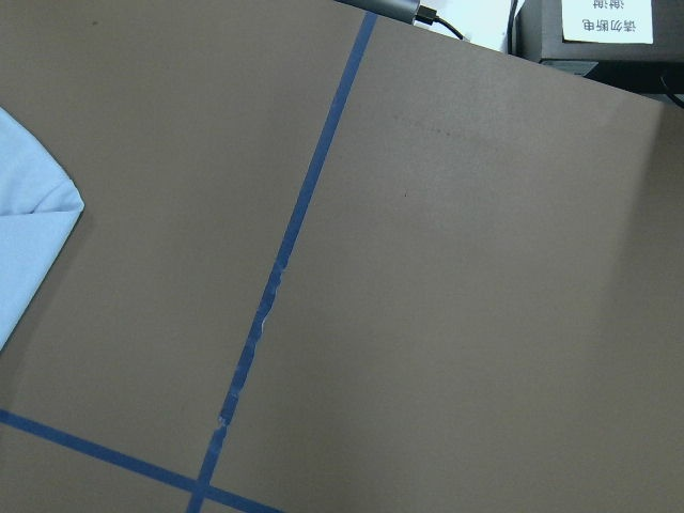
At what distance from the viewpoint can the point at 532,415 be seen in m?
0.378

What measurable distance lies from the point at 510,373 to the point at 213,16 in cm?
37.6

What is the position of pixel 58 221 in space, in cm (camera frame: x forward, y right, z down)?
(39.4, -22.8, -2.6)

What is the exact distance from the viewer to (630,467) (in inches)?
14.72

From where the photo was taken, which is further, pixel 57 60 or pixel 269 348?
pixel 57 60

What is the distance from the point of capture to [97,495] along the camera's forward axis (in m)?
0.377

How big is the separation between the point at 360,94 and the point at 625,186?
0.224 m

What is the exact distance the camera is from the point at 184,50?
40.8 centimetres

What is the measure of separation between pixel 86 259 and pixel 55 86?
148 millimetres

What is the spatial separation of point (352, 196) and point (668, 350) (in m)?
0.273

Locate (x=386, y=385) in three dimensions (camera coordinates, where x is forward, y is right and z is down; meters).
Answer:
(0.382, 0.033, 0.101)

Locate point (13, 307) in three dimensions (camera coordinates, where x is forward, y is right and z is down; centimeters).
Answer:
(38.9, -26.1, 4.1)

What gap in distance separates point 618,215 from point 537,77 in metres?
0.129

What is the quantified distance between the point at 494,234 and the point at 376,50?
0.584 feet

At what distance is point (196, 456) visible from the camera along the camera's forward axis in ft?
1.242

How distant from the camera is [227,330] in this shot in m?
0.387

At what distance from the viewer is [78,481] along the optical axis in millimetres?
378

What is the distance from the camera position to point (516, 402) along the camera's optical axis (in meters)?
0.379

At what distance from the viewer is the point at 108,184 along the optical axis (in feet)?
1.312

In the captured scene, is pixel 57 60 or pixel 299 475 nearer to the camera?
pixel 299 475
